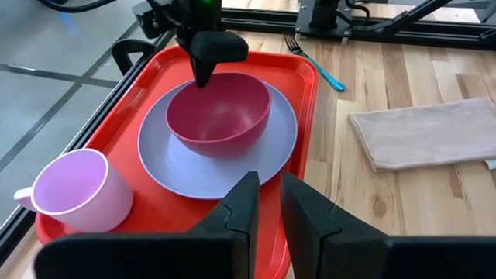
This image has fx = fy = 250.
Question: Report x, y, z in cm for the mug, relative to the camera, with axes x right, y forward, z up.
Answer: (-22.9, 33.6, -6.9)

